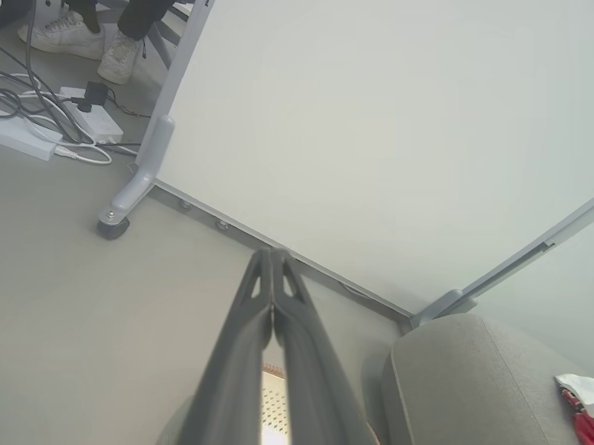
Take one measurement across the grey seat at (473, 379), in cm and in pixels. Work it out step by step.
Actual size ≈ 31.5 cm
Opposite edges: (382, 379), (553, 379)
Size in pixels = 553 - 382 = 171 px
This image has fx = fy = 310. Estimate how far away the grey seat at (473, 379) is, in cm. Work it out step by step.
Depth = focal length * actual size / size in pixels = 310 * 31.5 / 171 = 57.1 cm
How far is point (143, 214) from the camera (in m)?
0.76
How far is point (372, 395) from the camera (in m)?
0.74
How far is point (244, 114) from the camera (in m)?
0.65
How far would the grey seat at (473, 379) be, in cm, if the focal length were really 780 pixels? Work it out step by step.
Depth = focal length * actual size / size in pixels = 780 * 31.5 / 171 = 143.7 cm
